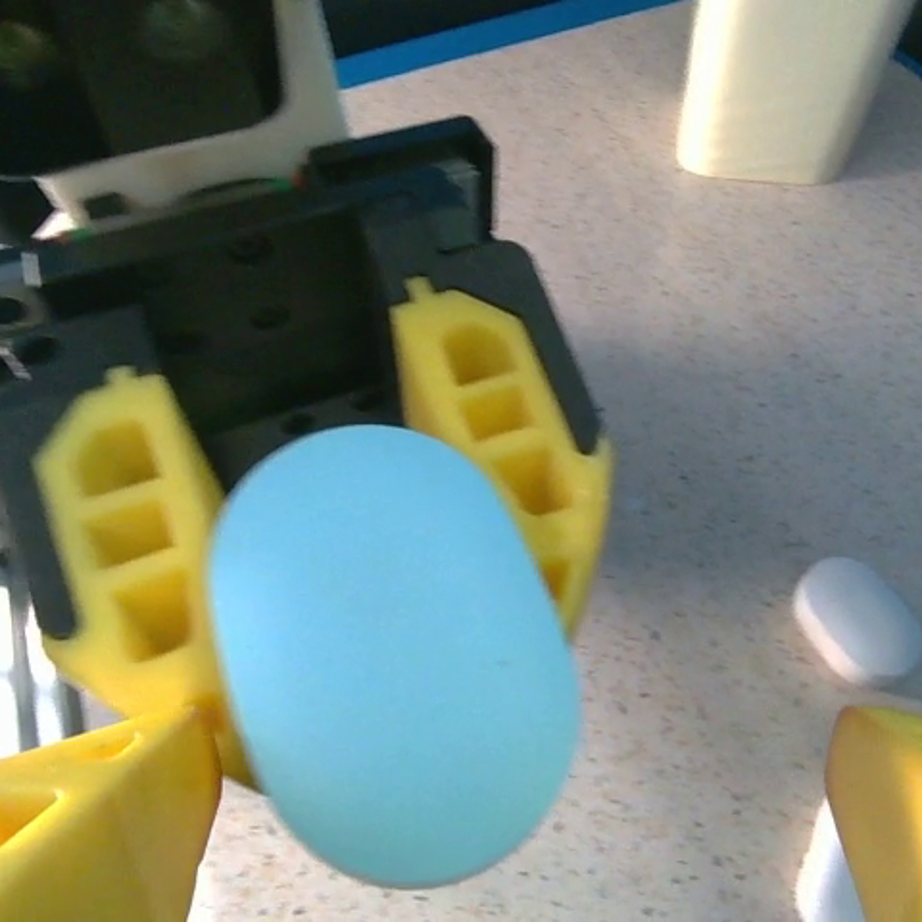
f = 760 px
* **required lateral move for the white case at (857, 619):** right
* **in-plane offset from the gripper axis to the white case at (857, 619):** right by 15.1 cm; down by 13.3 cm
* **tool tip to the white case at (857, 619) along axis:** 19.9 cm
